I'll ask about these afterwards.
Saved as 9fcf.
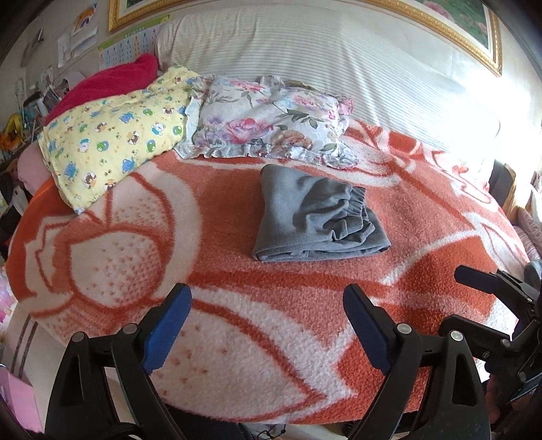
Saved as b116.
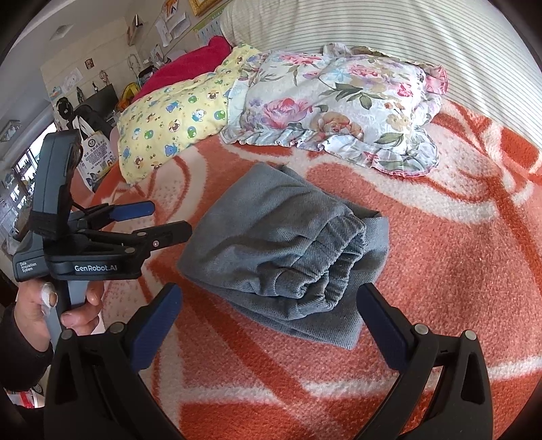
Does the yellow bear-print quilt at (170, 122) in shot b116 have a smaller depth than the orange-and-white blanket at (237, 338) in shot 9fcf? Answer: no
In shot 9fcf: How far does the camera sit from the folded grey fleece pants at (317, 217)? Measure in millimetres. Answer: 285
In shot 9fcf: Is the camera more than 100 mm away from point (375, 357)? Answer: no
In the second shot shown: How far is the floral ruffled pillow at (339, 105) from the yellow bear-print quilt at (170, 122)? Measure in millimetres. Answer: 381
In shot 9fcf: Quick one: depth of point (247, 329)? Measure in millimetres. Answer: 224
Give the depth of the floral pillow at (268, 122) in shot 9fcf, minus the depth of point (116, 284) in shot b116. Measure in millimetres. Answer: 169
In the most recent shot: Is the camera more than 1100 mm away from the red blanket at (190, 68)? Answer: no
